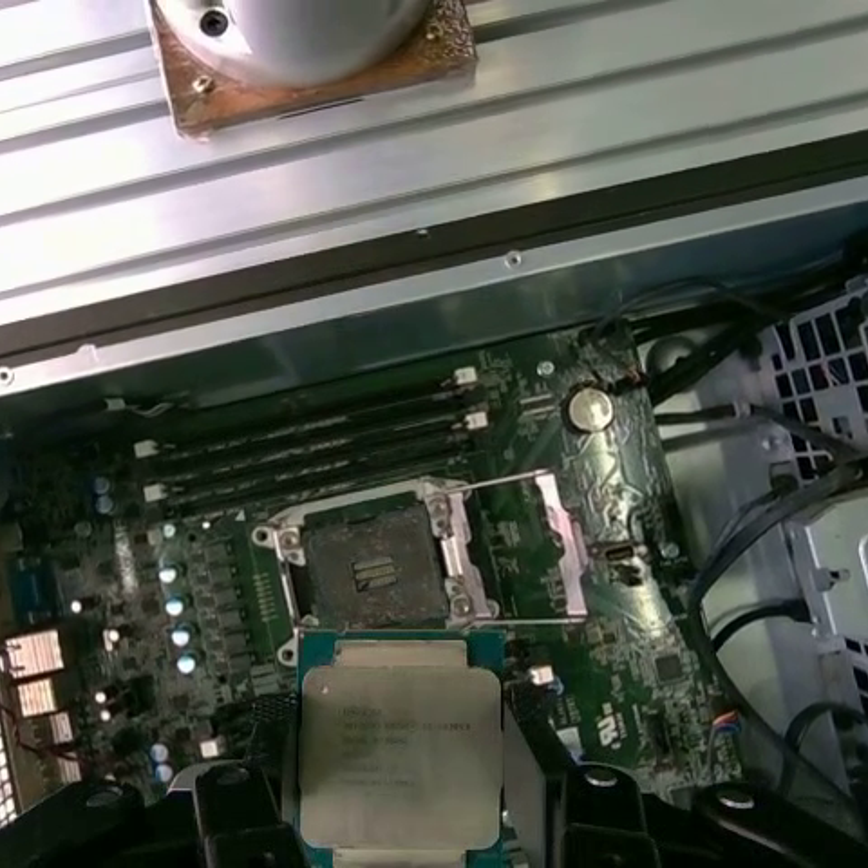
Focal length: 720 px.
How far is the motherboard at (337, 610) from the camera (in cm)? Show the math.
Real span ≈ 30.2 cm
Endpoints: (6, 661), (685, 557)
Span in pixels = √((685 - 6)² + (661 - 557)²) = 687 px
Depth = focal length × real span / span in pixels = 720 × 30.2 / 687 = 31.7 cm
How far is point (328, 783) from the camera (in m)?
0.151
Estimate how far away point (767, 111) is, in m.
0.360
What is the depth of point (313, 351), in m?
0.274
